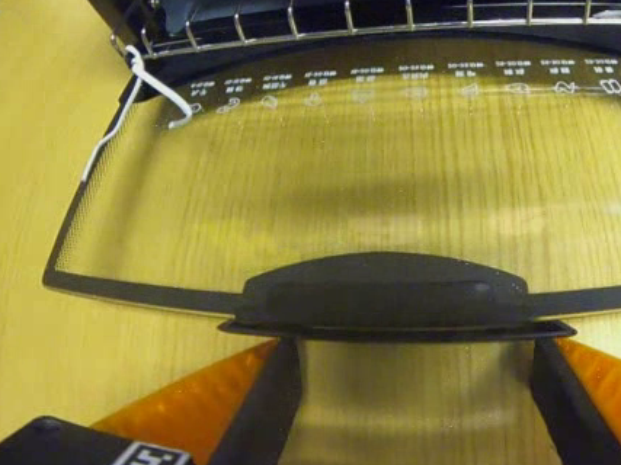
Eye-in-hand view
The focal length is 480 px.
Input: how far away is the point at (86,375) from the point at (234,153)
[inches]
Output: around 5.6 inches
Input: Based on this photo, what's the distance between the point at (117,7) and the point at (499,22)? [inches]
Output: around 7.4 inches
Input: Determine the distance from the point at (35,143) to the point at (160,231). [inches]
Output: around 5.7 inches
Input: How far does the point at (213,343) lie from the point of view of this shot? [inches]
Output: around 7.3 inches
Input: Check which of the point at (499,22) and the point at (117,7) is farther from the camera.
Output: the point at (117,7)
